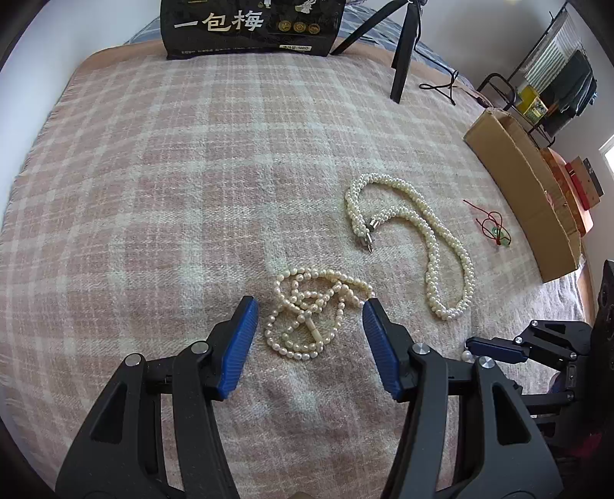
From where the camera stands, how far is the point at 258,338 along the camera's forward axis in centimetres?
11.5

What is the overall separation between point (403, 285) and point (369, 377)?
6.4cm

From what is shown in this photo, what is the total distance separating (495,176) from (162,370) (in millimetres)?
376

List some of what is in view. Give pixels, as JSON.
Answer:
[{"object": "thick twisted pearl necklace", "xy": [430, 238]}, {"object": "black tripod", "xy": [403, 46]}, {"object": "open cardboard box", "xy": [526, 191]}, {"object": "small tangled pearl strand", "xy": [313, 318]}, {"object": "black printed bag", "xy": [250, 27]}]

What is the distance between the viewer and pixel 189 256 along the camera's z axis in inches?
4.73

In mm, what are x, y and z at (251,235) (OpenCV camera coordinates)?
(-33, -4, 135)

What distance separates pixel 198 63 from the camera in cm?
19.7

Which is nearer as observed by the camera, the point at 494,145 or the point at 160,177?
the point at 160,177

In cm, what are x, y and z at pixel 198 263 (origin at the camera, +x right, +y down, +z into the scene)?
(-6.1, 1.2, 12.0)

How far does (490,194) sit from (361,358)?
252 millimetres

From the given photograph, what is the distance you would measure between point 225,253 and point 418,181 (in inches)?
6.73

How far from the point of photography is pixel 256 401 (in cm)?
10.1

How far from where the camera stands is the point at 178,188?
134 mm

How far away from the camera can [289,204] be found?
14.9cm

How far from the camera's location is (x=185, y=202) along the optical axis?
0.132m

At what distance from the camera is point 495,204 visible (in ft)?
0.719

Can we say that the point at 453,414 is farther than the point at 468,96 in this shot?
No

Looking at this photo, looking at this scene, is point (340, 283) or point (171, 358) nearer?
point (171, 358)
